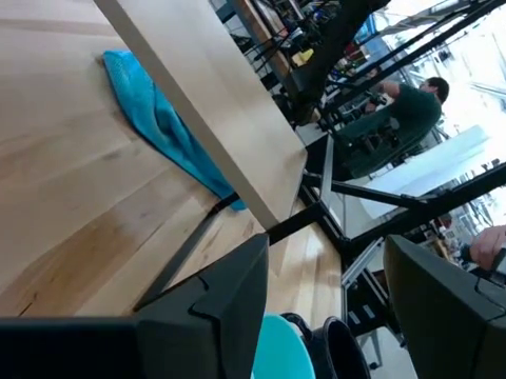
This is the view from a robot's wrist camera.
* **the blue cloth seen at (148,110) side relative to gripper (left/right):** left
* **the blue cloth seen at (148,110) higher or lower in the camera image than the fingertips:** higher
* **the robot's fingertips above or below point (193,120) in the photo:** below
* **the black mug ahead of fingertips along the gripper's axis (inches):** 8
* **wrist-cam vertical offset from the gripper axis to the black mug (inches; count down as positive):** +10
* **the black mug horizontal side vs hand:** right
